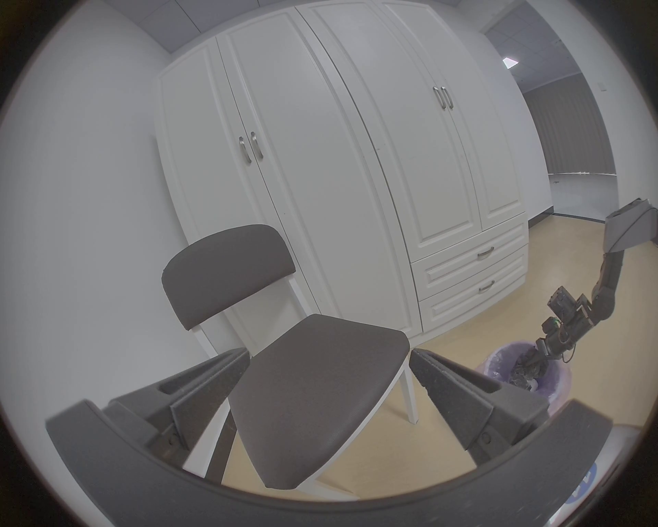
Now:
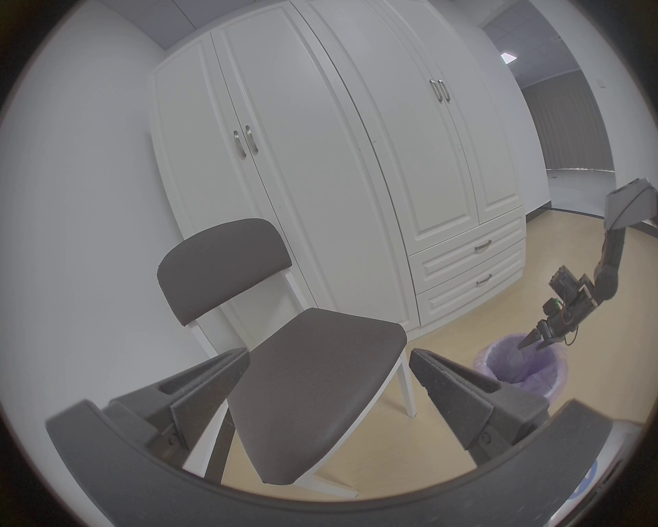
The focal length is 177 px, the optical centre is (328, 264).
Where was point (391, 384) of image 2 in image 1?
[394, 390]
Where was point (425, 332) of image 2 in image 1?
[427, 338]
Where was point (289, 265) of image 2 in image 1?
[293, 271]
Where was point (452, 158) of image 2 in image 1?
[455, 165]
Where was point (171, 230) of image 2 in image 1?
[175, 234]
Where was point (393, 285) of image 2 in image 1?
[396, 291]
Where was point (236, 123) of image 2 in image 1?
[242, 129]
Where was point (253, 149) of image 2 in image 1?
[258, 155]
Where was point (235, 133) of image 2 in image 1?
[241, 139]
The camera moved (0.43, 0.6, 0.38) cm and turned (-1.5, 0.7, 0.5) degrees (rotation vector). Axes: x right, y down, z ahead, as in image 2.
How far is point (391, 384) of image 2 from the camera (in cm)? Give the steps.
Same point in image 1: (394, 390)
Lens distortion: too large to triangulate
Depth ≈ 63.0 cm
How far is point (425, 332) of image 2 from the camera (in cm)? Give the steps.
Same point in image 1: (427, 338)
Lens distortion: too large to triangulate
Depth ≈ 78.8 cm
